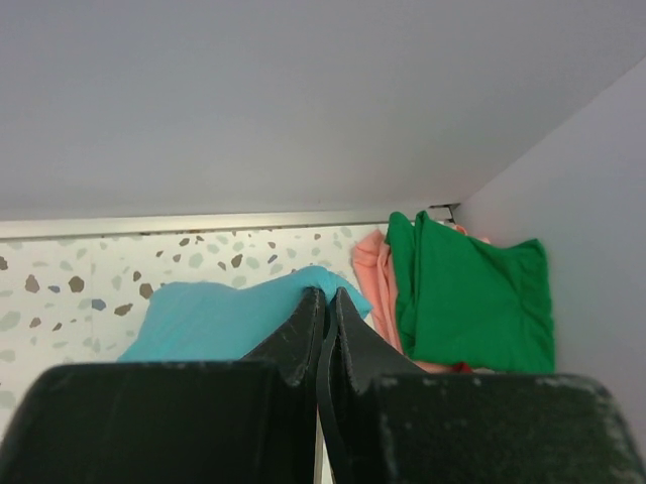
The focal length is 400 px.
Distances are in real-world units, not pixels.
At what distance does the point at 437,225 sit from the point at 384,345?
490 mm

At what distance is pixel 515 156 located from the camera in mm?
581

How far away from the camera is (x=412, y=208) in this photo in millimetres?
667

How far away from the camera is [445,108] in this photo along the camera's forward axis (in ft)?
1.445

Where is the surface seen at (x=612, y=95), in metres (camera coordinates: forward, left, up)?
(0.463, -0.332, 0.181)

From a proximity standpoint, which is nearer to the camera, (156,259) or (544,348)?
(156,259)

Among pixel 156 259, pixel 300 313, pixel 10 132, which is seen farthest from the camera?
pixel 156 259

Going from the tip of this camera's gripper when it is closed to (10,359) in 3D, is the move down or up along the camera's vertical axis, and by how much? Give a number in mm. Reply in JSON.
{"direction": "down", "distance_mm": 91}

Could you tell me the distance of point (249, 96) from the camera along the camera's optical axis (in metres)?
0.361

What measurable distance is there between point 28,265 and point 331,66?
1.244 feet

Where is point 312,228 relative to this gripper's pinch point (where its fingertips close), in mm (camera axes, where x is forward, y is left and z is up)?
(415, 25, 46)

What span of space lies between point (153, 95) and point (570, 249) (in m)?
0.521

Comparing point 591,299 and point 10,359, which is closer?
point 10,359

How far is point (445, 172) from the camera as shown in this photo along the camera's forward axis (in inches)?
22.84

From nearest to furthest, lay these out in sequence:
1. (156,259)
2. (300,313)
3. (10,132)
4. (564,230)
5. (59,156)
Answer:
1. (300,313)
2. (10,132)
3. (59,156)
4. (156,259)
5. (564,230)

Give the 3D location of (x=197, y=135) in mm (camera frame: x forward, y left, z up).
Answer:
(394, 133, 112)

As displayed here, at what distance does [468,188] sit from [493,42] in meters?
0.308

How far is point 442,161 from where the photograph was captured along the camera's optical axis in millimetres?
549

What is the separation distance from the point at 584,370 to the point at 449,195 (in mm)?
318

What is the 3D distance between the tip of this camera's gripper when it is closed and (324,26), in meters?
0.251

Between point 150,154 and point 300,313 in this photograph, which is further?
point 150,154

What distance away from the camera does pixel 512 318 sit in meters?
0.546

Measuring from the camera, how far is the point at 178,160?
42.3 cm

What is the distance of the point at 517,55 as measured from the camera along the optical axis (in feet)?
1.269

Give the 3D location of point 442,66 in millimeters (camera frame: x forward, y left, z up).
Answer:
(378, -107, 175)

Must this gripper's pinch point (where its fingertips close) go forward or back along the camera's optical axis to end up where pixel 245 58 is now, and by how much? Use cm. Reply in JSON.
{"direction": "forward", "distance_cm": 17.3}

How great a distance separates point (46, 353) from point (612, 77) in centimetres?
68.3
